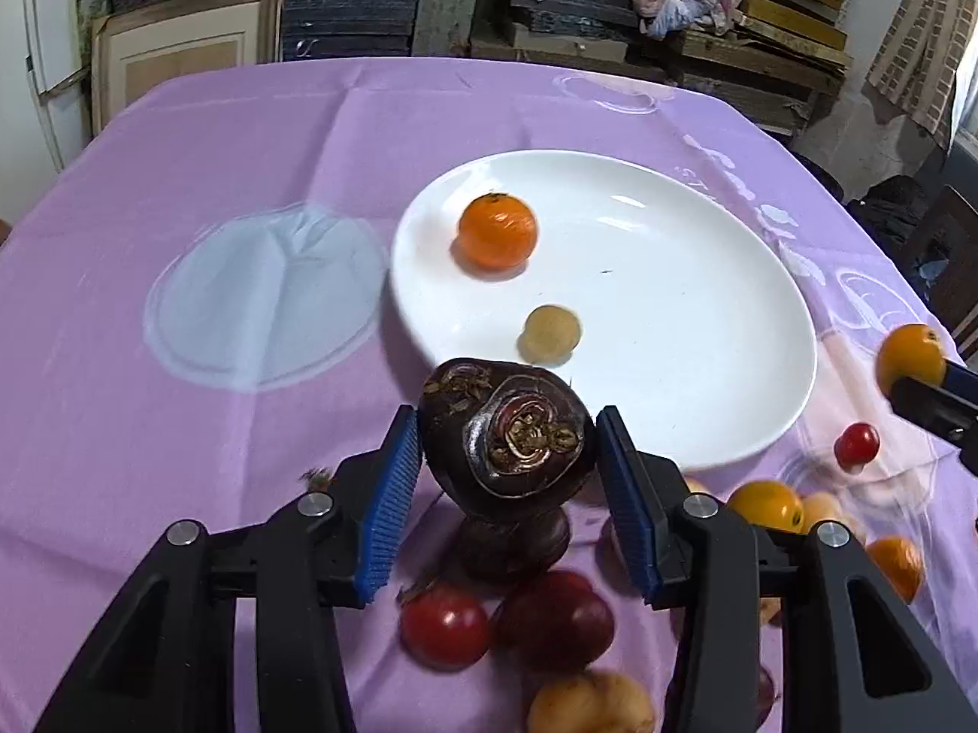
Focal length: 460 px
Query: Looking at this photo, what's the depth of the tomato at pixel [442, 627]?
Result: ~120 millimeters
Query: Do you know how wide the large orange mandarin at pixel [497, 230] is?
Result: ~45 millimeters
